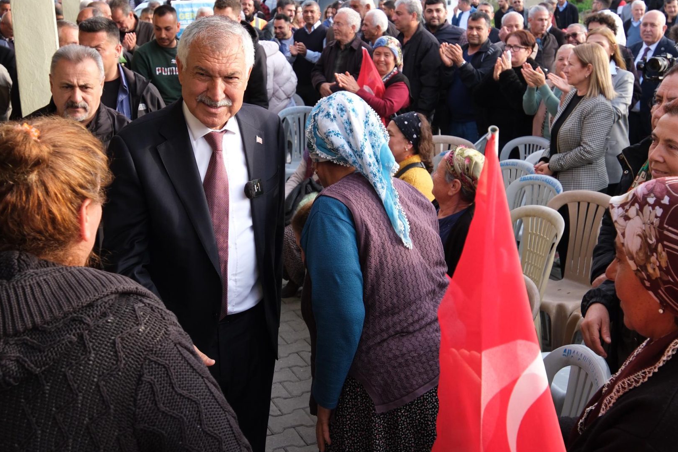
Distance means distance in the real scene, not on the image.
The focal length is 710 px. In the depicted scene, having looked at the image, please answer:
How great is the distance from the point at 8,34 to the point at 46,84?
4.46 m

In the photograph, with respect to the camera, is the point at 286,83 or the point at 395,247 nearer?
the point at 395,247

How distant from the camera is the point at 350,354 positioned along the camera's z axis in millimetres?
2302

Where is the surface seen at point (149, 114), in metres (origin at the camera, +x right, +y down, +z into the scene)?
(-0.70, -0.41, 2.59)

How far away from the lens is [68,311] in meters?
1.31

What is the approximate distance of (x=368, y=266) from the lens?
2255mm

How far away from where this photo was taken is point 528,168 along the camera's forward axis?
493 centimetres

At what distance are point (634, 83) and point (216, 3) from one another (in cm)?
398

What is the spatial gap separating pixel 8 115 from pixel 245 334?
336 cm

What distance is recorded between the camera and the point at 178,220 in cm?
244

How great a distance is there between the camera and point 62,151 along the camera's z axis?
1.48 meters

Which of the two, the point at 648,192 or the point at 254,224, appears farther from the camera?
the point at 254,224

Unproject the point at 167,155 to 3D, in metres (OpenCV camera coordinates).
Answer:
(-0.60, -0.25, 2.47)

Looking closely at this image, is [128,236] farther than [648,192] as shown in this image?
Yes

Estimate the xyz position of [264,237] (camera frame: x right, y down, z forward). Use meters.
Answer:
(-0.28, 0.04, 2.68)

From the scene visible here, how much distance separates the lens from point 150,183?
2.41 metres

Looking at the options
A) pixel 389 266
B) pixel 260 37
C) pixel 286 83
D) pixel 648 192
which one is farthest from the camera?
pixel 260 37

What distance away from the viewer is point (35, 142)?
4.72ft

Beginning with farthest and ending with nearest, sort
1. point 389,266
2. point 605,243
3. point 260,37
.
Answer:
point 260,37 > point 605,243 > point 389,266

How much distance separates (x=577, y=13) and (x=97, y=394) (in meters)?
14.8

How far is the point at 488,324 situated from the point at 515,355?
0.29 ft

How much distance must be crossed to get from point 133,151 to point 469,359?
1.37m

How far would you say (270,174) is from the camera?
273cm
